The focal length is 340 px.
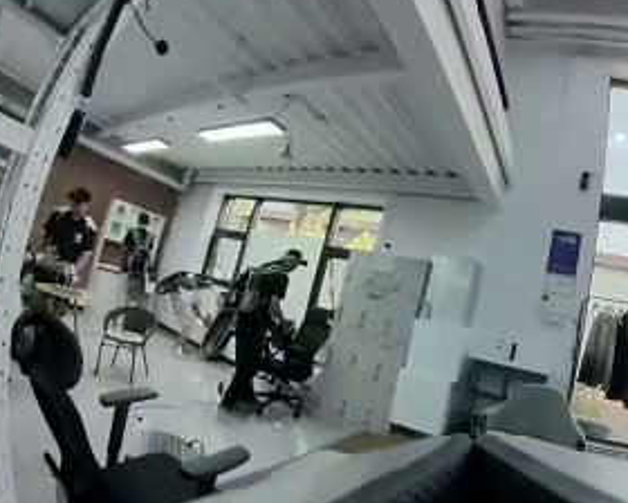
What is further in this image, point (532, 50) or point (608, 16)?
point (532, 50)

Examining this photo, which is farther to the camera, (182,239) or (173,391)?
(182,239)

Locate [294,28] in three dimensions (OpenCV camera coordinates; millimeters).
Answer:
(-230, -1494, 2235)

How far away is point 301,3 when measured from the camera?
199.1cm

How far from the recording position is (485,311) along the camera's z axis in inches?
118.27

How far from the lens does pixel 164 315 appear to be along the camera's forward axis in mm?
5689

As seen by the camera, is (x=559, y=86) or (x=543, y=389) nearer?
(x=543, y=389)

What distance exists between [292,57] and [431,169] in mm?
1889

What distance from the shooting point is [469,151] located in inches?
94.50

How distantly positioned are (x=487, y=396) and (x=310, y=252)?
3.014m

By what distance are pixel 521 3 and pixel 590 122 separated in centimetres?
174.6

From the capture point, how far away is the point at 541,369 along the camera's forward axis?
2513mm

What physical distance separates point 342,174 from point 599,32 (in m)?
3.699

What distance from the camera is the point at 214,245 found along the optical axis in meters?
6.009

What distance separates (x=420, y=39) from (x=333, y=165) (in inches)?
114.84

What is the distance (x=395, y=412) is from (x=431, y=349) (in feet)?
2.209

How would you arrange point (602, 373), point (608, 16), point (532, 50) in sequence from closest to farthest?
1. point (602, 373)
2. point (608, 16)
3. point (532, 50)

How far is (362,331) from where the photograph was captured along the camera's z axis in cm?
335.3

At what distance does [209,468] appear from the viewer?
3.222 feet

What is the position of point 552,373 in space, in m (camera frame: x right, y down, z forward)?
(2.083, 1.151, 2.439)

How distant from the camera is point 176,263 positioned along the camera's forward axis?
615.9cm

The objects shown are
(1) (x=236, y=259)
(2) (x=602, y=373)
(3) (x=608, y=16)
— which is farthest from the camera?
(1) (x=236, y=259)

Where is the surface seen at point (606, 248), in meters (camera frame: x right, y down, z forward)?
(2.893, -0.082, 2.571)
